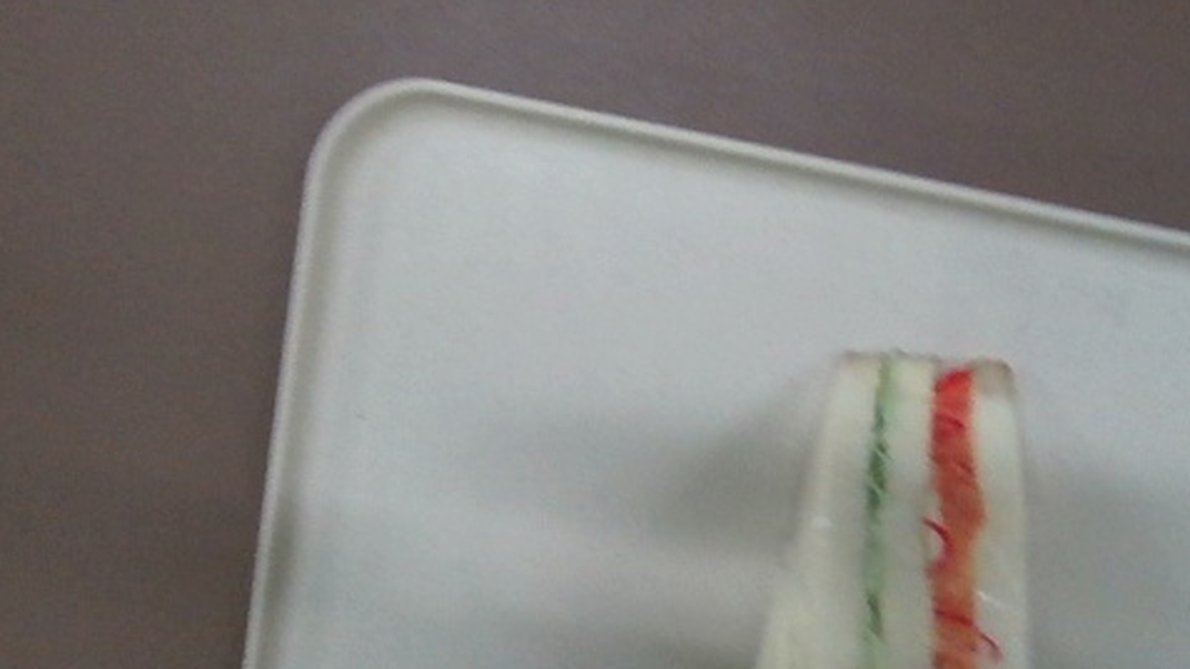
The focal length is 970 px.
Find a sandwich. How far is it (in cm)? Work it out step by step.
Location: (914, 587)
Opposite edges: (764, 622), (1029, 656)
Size in the image = √((1029 - 764)² + (656 - 622)²) = 267 px
Physical size ≈ 6.4 cm
Depth = focal length · physical size / size in the image = 970 · 6.4 / 267 = 23.3 cm
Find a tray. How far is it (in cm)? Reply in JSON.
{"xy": [537, 413], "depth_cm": 29.2}
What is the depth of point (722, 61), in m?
0.271
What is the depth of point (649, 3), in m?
0.271
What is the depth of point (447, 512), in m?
0.301
